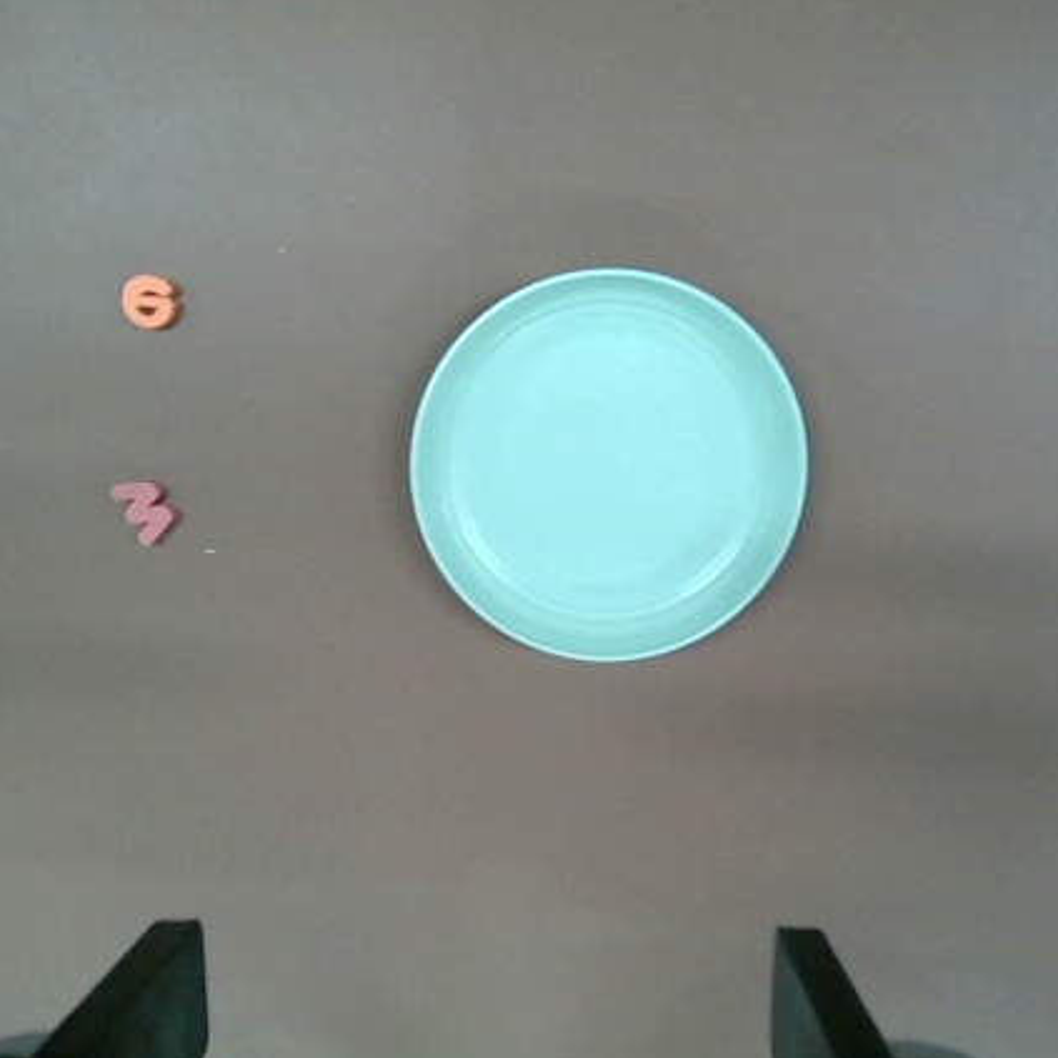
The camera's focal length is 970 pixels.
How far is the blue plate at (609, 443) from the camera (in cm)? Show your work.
True size ≈ 19.8 cm
Edges: (411, 465), (806, 465)
Apparent size = 806 - 411 = 395 px
Depth = focal length * true size / apparent size = 970 * 19.8 / 395 = 48.6 cm
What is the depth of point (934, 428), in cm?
49.9
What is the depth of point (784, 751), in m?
0.551
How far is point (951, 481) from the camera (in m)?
0.506
